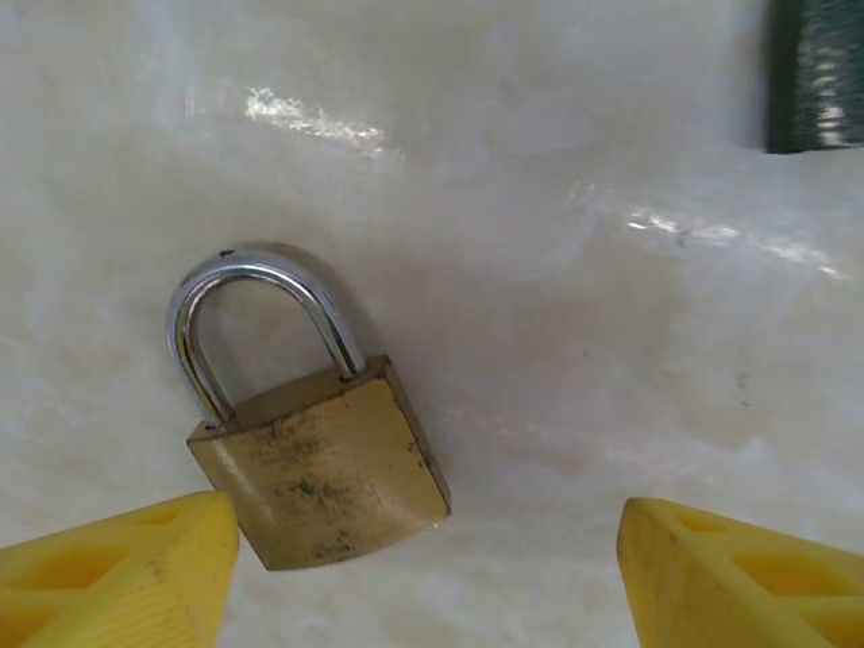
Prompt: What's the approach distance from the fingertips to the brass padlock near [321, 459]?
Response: 1.9 cm.

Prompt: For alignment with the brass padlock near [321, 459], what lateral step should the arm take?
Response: Left: 2.2 cm.

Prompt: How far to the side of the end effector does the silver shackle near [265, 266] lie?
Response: Left: 3.3 cm.

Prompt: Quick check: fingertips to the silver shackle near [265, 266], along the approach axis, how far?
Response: 3.2 cm.

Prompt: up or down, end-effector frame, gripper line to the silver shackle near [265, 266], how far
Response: Up: 3.6 cm.

